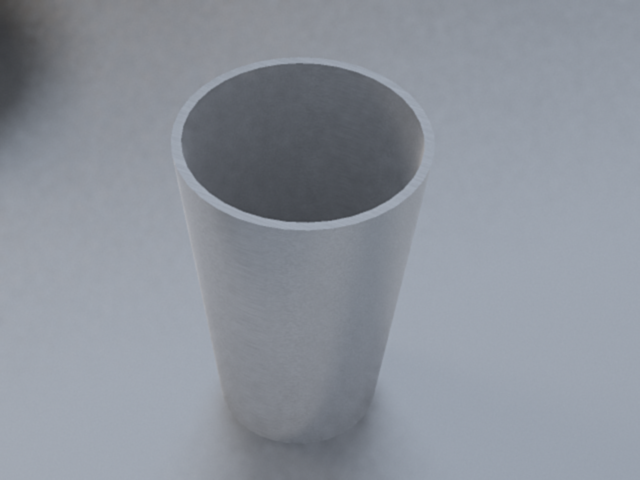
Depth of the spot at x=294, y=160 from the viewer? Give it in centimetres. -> 45.3cm.
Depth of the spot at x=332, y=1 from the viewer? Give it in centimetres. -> 64.8cm.
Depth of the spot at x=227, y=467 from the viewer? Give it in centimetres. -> 45.8cm.
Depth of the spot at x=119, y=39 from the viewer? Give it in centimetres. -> 62.3cm.
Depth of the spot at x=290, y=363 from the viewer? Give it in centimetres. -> 42.8cm.
